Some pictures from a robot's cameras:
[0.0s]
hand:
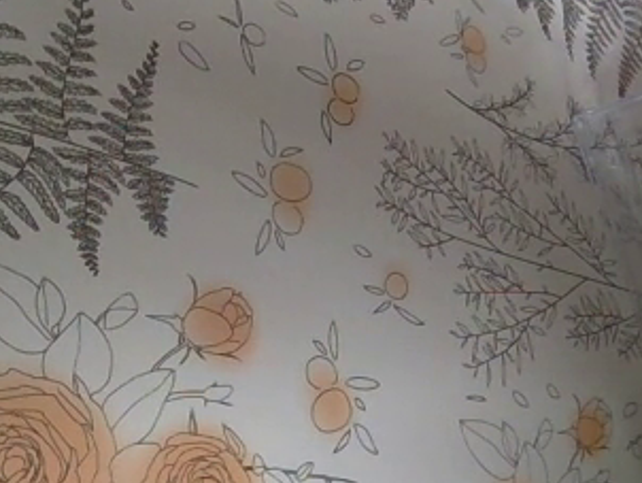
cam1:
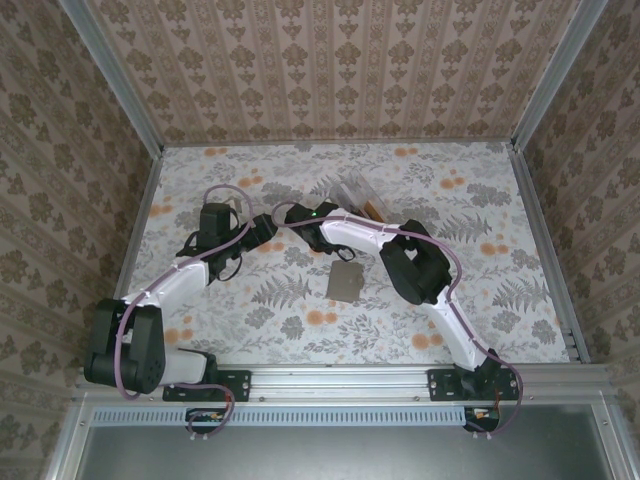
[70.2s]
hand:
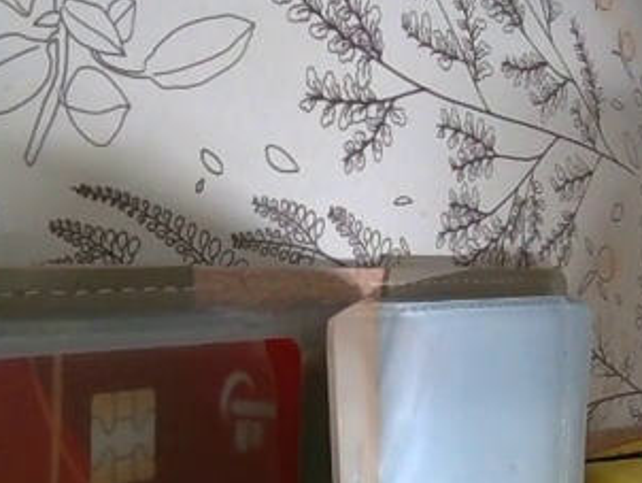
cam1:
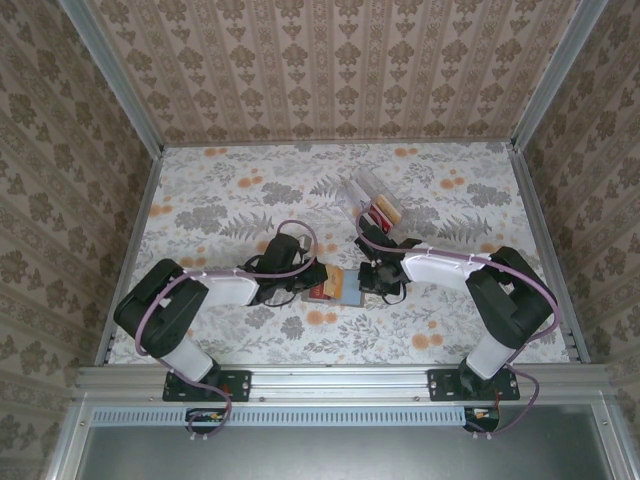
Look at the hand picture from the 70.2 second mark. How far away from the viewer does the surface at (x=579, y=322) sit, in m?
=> The surface at (x=579, y=322) appears at a camera distance of 0.156 metres.
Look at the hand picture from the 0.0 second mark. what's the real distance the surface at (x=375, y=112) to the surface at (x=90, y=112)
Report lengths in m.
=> The 3D distance between the surface at (x=375, y=112) and the surface at (x=90, y=112) comes to 0.087 metres.
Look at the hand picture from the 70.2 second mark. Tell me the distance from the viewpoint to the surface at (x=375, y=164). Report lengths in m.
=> From the lens, the surface at (x=375, y=164) is about 0.143 metres away.
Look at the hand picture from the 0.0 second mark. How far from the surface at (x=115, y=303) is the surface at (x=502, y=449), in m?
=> The real-world distance between the surface at (x=502, y=449) and the surface at (x=115, y=303) is approximately 0.126 metres.
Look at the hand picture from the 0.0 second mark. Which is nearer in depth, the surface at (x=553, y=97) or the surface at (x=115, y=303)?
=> Looking at the surface at (x=553, y=97) and the surface at (x=115, y=303), the camera sits closer to the surface at (x=115, y=303).
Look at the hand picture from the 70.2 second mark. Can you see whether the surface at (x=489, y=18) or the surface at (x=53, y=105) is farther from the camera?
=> Comparing the surface at (x=53, y=105) and the surface at (x=489, y=18), the more distant object is the surface at (x=489, y=18).
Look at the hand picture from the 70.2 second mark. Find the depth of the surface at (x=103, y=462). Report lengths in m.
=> From the lens, the surface at (x=103, y=462) is about 0.096 metres away.
